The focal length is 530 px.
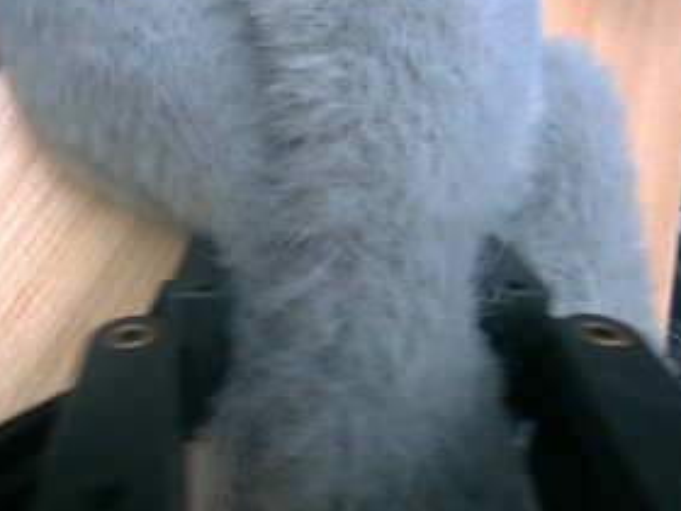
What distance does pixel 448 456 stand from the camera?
0.077 metres

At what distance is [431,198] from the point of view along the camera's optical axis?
0.086m

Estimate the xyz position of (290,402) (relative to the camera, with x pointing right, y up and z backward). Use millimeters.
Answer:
(-8, -22, -78)

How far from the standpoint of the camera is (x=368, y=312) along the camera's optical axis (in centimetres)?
8.0

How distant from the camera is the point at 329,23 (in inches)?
3.45

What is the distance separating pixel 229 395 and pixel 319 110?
4.8cm

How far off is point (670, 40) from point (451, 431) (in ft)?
0.688

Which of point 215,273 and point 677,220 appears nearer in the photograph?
point 215,273

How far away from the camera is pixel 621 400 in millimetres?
64

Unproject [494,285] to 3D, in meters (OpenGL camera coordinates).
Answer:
(0.024, -0.005, -0.086)

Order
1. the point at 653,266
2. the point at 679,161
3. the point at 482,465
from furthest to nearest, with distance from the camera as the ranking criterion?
the point at 679,161, the point at 653,266, the point at 482,465

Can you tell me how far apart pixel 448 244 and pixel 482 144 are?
0.020 meters

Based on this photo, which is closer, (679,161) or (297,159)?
(297,159)

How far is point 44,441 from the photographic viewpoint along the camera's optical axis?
6.1 cm

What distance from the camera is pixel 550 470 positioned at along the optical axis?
7.2cm

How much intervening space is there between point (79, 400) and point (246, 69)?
6.0cm

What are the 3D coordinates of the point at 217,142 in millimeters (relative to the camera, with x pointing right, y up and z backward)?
(-21, 19, -88)

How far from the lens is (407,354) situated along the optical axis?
79 mm

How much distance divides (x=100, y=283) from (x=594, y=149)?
103 millimetres

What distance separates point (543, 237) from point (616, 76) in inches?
4.84

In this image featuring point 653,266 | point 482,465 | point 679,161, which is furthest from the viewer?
point 679,161

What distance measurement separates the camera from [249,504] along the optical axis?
0.257 ft

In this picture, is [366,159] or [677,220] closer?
[366,159]
